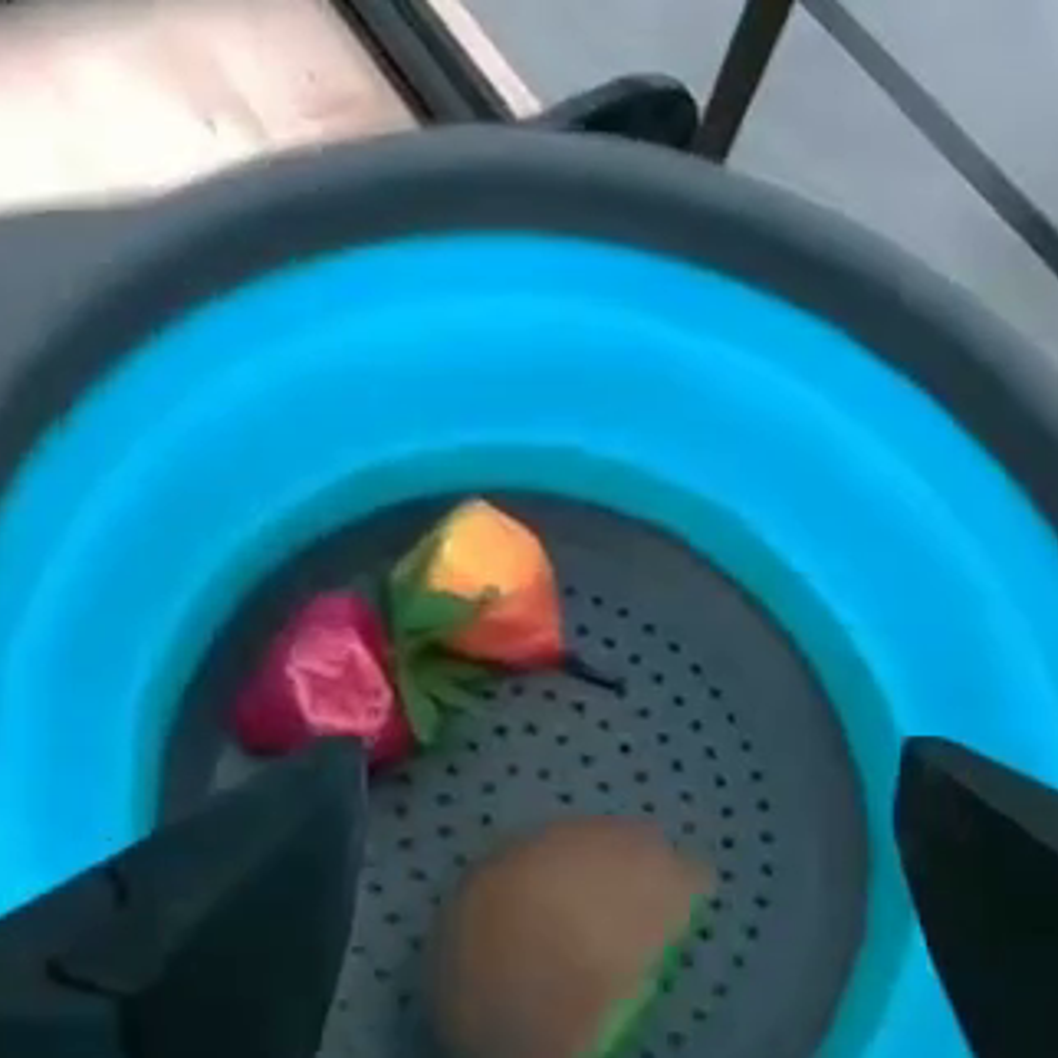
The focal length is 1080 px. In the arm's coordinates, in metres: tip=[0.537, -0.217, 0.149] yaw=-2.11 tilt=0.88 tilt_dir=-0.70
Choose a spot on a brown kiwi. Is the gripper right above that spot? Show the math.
Brown kiwi: at (560, 938)
Where the gripper would land: (521, 927)
Error right in the picture ≈ 0.005 m
Error up in the picture ≈ -0.001 m
Picture right, in the arm's axes = (cos(yaw), sin(yaw)) = (cos(-2.11), sin(-2.11)) = (-0.513, -0.858)
Picture up, in the arm's axes = (-sin(yaw), cos(yaw)) = (0.858, -0.513)
Move = error right × picture right + error up × picture up = 0.005 × (-0.513, -0.858) + (-0.001) × (0.858, -0.513) = (-0.003, -0.004) m
Target = tip + move = (0.537, -0.217) + (-0.003, -0.004) = (0.534, -0.221) m
Distance to move = √((-0.003)² + (-0.004)²) = 0.005 m
Lined up (within 0.02 m)? 0.005 < 0.02, so yes
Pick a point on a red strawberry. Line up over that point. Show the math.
Red strawberry: at (313, 685)
Where the gripper would land: (521, 927)
Error right in the picture ≈ -0.036 m
Error up in the picture ≈ 0.043 m
Picture right, in the arm's axes = (cos(yaw), sin(yaw)) = (cos(-2.11), sin(-2.11)) = (-0.513, -0.858)
Picture up, in the arm's axes = (-sin(yaw), cos(yaw)) = (0.858, -0.513)
Move = error right × picture right + error up × picture up = -0.036 × (-0.513, -0.858) + 0.043 × (0.858, -0.513) = (0.055, 0.009) m
Target = tip + move = (0.537, -0.217) + (0.055, 0.009) = (0.592, -0.208) m
Distance to move = √(0.055² + 0.009²) = 0.056 m
Lined up before moving (within 0.02 m)? 0.056 ≥ 0.02, so no
